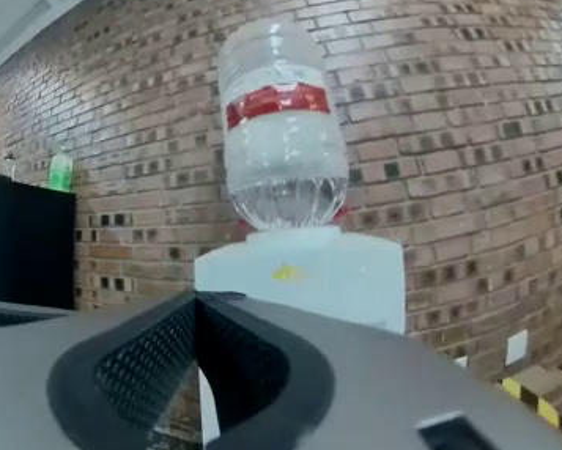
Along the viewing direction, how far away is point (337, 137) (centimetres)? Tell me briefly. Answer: In this image, the depth of point (337, 137) is roughly 42.7 centimetres.
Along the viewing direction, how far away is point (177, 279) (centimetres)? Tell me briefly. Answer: In this image, the depth of point (177, 279) is roughly 71.7 centimetres.
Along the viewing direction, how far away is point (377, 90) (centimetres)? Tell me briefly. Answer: In this image, the depth of point (377, 90) is roughly 67.6 centimetres.
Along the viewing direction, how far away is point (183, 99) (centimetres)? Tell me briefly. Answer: In this image, the depth of point (183, 99) is roughly 70.9 centimetres.
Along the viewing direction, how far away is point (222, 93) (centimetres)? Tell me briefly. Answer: In this image, the depth of point (222, 93) is roughly 44.7 centimetres.
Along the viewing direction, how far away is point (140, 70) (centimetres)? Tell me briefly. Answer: In this image, the depth of point (140, 70) is roughly 71.8 centimetres.
